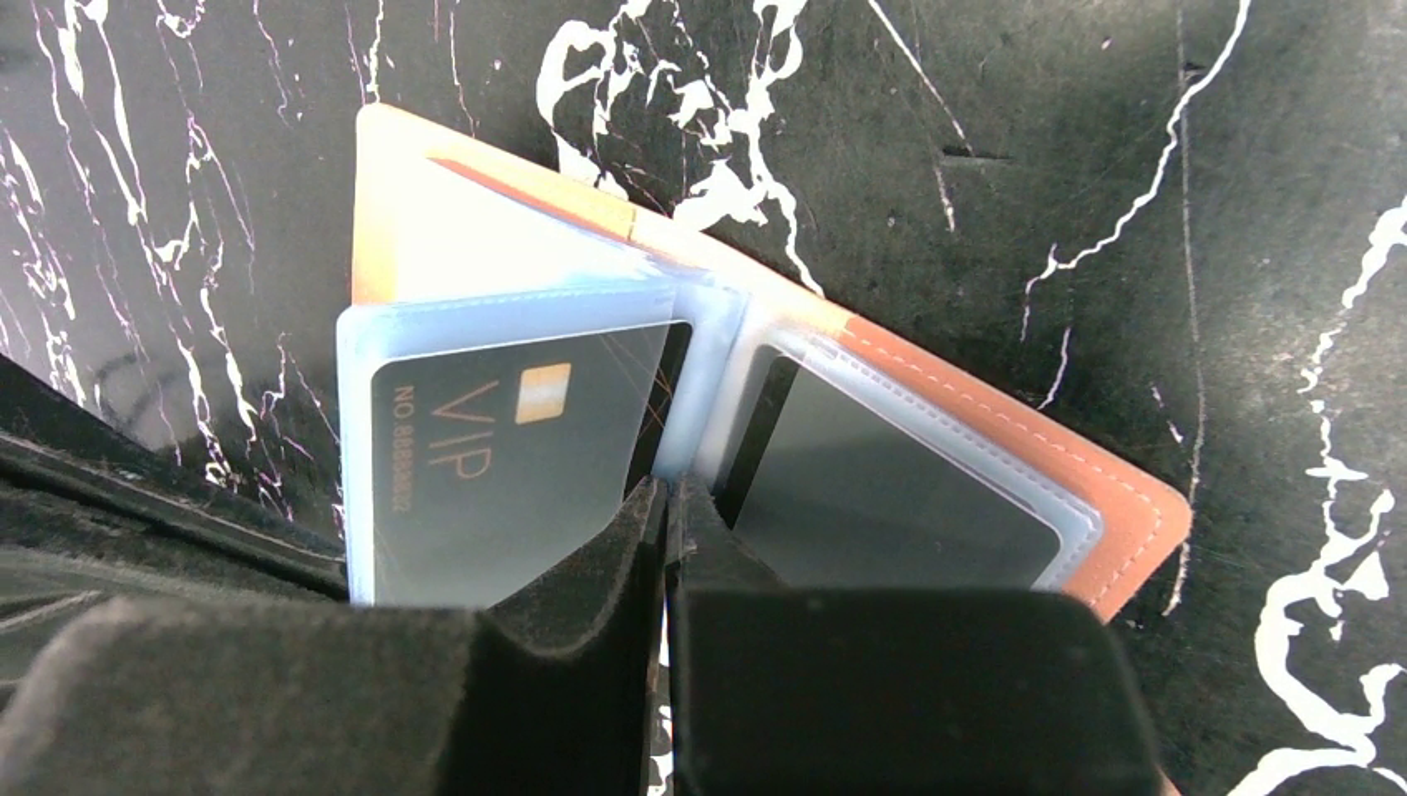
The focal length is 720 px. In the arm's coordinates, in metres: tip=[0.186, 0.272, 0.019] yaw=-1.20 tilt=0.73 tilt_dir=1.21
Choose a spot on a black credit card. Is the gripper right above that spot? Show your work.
Black credit card: pixel (515, 427)
Spot straight below the gripper: (686, 476)
Gap right in the image ≈ -0.004 m
Gap up in the image ≈ 0.027 m
Image right, in the arm's axes = (cos(yaw), sin(yaw)) = (cos(-1.20), sin(-1.20)) = (0.362, -0.932)
Image up, in the arm's axes = (-sin(yaw), cos(yaw)) = (0.932, 0.362)
Move = gap right · image right + gap up · image up = -0.004 · (0.362, -0.932) + 0.027 · (0.932, 0.362) = (0.024, 0.014) m
Goal = tip + move = (0.186, 0.272) + (0.024, 0.014) = (0.210, 0.286) m
Length of the move = √(0.024² + 0.014²) = 0.028 m
Lined up (within 0.02 m)? 0.028 ≥ 0.02, so no
